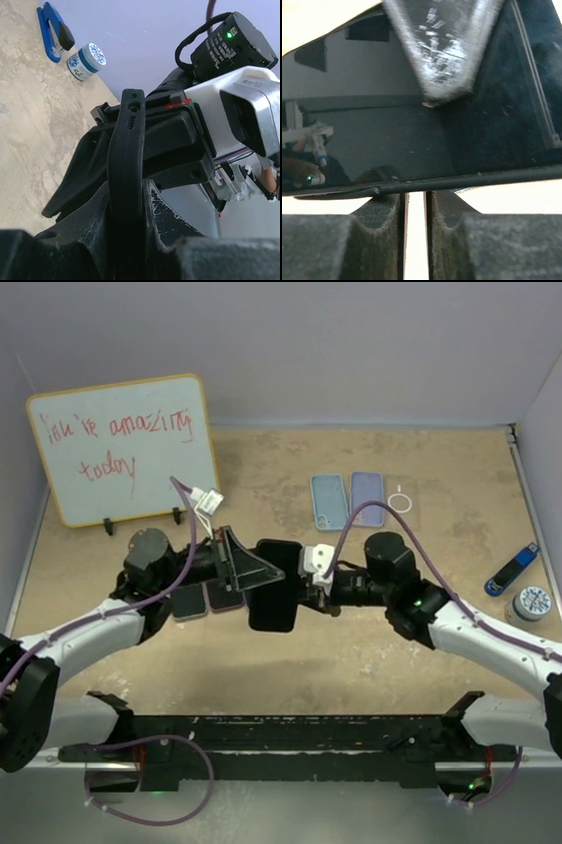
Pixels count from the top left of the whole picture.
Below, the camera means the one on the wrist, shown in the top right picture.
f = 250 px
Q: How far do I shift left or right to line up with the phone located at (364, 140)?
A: 19 mm left, more or less.
